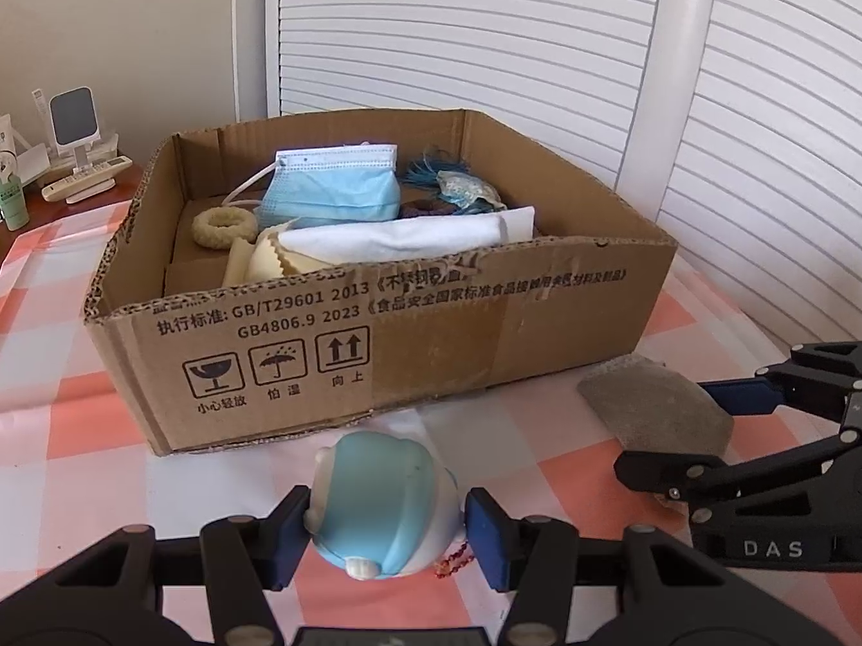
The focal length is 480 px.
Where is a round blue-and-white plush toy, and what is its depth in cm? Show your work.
Pixel: (381, 511)
Edge pixels: (311, 494), (461, 524)
Span in pixels = sqrt((461 - 311)**2 + (524 - 494)**2) = 153 px
Actual span ~ 4.4 cm
Depth = focal length * actual span / span in pixels = 480 * 4.4 / 153 = 13.8 cm
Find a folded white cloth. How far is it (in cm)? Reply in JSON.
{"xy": [397, 242], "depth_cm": 18.0}
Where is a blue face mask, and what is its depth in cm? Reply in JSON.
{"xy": [332, 193], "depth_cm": 27.9}
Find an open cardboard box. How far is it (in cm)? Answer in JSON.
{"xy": [461, 338], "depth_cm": 19.2}
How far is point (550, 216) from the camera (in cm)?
29.6
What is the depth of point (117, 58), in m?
0.61
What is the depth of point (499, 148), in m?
0.34
